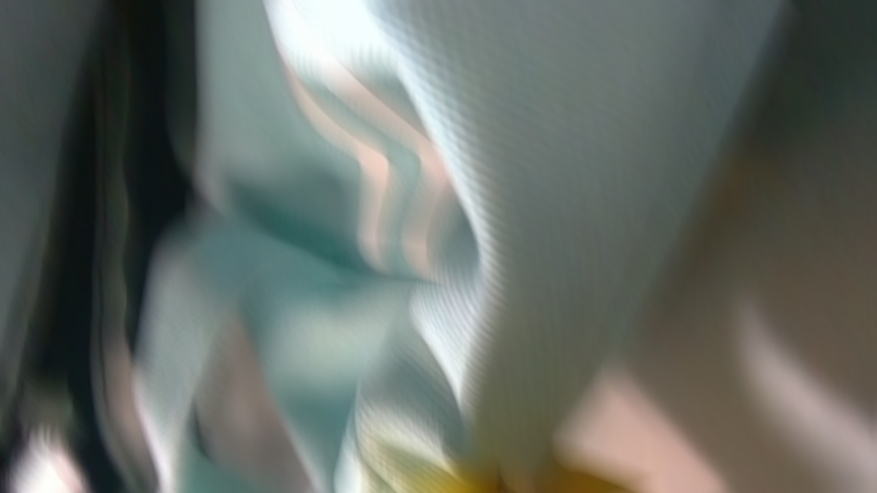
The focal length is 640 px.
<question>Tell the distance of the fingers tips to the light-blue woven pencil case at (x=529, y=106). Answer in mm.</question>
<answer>56 mm</answer>
